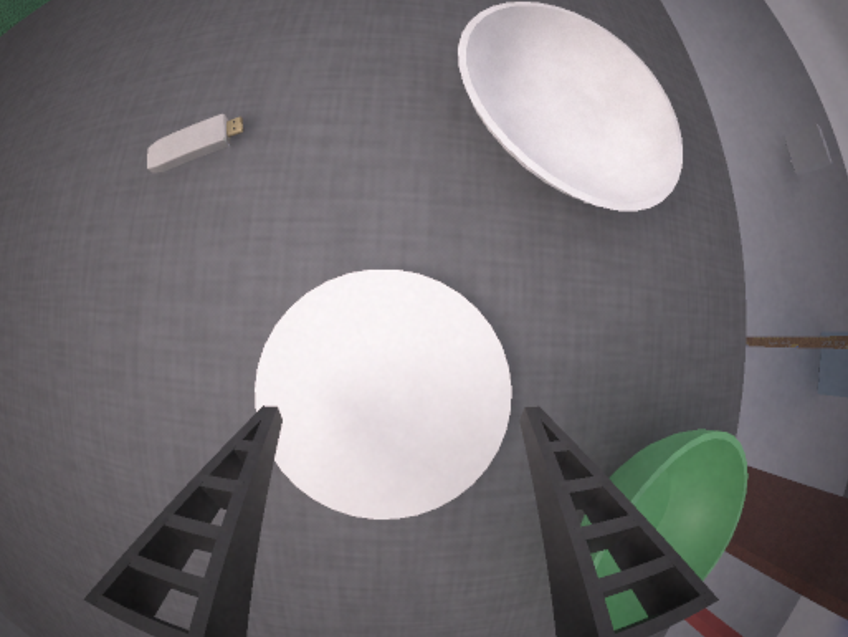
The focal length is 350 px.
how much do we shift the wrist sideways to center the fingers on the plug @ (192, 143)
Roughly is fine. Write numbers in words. Left: eighty-six millimetres
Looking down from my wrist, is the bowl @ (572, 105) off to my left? No
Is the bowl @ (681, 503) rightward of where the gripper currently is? Yes
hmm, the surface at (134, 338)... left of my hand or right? Left
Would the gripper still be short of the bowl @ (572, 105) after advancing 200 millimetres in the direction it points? No
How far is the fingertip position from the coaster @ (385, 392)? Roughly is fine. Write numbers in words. Twenty-two millimetres
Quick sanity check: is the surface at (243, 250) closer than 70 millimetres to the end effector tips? No
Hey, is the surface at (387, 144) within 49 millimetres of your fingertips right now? No
